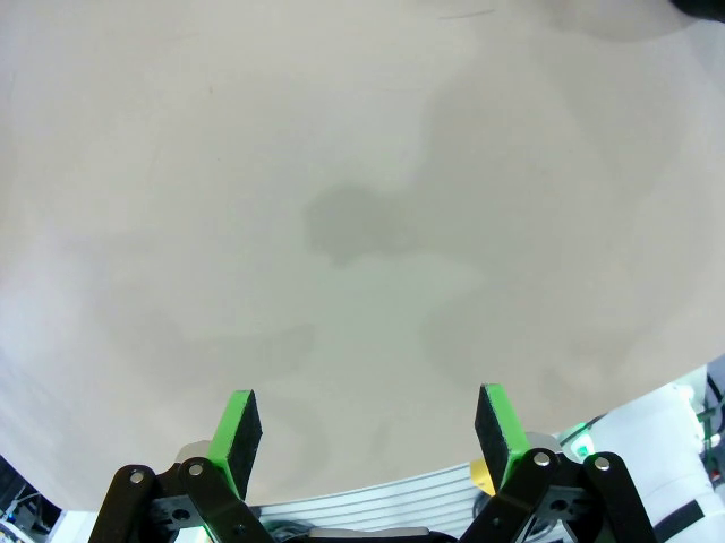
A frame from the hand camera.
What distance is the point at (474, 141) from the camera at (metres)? roughly 0.200 metres
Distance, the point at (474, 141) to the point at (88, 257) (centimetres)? roughly 27.7 centimetres
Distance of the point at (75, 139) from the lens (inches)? roughly 8.6 inches
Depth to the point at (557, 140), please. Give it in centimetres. roughly 19.3 centimetres
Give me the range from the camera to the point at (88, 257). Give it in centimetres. roughly 26.3 centimetres
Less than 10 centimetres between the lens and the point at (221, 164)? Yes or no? no
